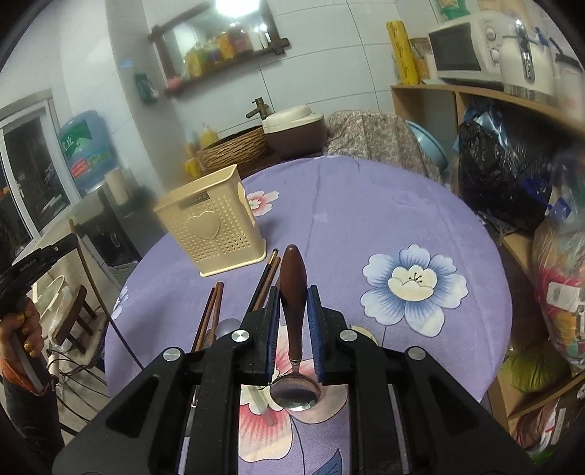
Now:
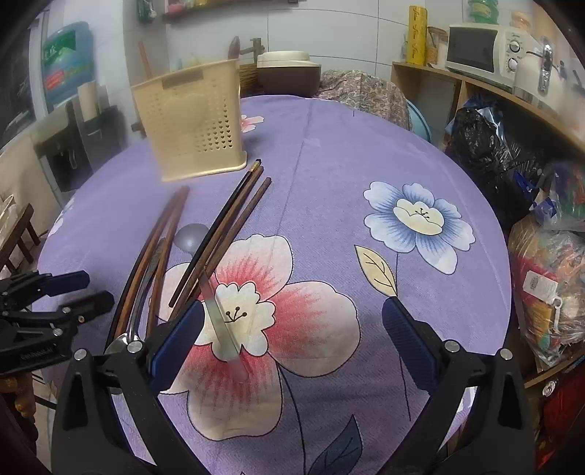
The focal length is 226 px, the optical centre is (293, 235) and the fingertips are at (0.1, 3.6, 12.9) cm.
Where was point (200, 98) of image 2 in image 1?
[212, 214]
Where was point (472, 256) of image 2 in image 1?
[461, 311]
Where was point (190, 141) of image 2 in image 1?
[215, 246]
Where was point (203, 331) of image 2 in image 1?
[243, 396]
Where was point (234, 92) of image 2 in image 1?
[237, 203]
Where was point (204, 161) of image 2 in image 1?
[230, 258]
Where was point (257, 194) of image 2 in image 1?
[275, 288]
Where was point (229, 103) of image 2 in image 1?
[237, 212]
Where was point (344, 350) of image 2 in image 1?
[335, 405]
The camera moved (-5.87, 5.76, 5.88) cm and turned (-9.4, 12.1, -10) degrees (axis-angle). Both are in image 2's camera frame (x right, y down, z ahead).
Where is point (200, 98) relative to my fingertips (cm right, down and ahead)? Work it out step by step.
Same point in image 1: (212, 214)
Lens distortion: too large to triangulate
Depth ≈ 21.6 cm
Right of the camera ≈ -11.0 cm
Down from the camera ≈ -16.5 cm
From the fingertips = (right, down, depth) - fingertips = (-11.0, -16.5, 21.6) - (0.1, 3.6, 12.9) = (-11.1, -20.1, 8.7) cm
Between the fingers? no
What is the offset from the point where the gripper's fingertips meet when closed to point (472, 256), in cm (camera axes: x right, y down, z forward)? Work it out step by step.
Same point in image 1: (461, 311)
Lens distortion: too large to triangulate
Depth ≈ 18.2 cm
Right of the camera ≈ 18.9 cm
Down from the camera ≈ 2.2 cm
From the fingertips = (right, down, depth) - fingertips = (18.9, 2.2, 18.2) - (0.1, 3.6, 12.9) = (18.8, -1.4, 5.3) cm
Between the fingers? no
